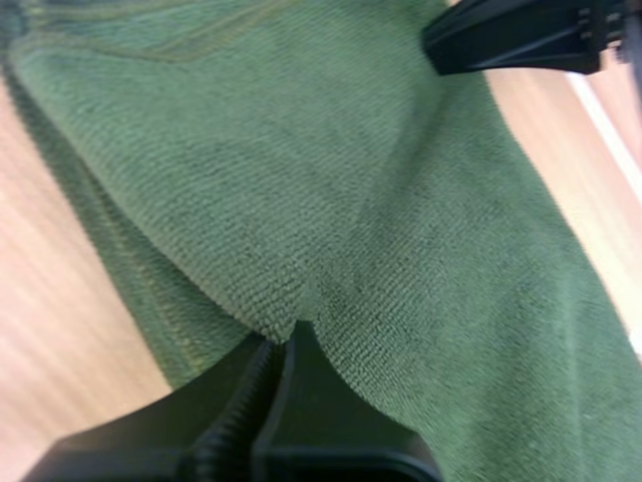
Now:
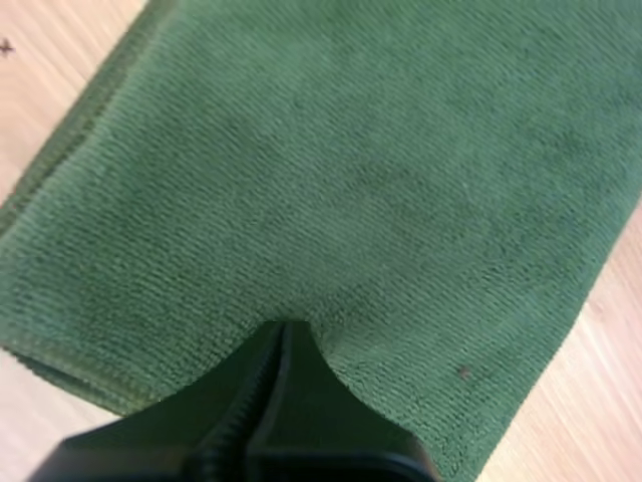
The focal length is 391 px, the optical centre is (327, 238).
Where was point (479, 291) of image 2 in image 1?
out of view
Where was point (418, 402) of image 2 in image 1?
out of view
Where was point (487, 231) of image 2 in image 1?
out of view
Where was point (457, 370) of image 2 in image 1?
out of view
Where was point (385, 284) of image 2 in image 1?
out of view
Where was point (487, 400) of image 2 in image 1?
out of view
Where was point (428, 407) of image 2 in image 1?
out of view
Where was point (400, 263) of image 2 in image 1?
out of view
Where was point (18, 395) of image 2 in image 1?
out of view
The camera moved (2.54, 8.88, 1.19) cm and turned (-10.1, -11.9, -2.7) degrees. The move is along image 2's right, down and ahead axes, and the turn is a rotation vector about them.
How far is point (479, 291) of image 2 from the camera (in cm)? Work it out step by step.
In image 1: out of view, so can't triangulate
Depth ≈ 13.6 cm
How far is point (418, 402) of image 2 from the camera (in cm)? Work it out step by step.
In image 1: out of view, so can't triangulate
Depth ≈ 12.7 cm
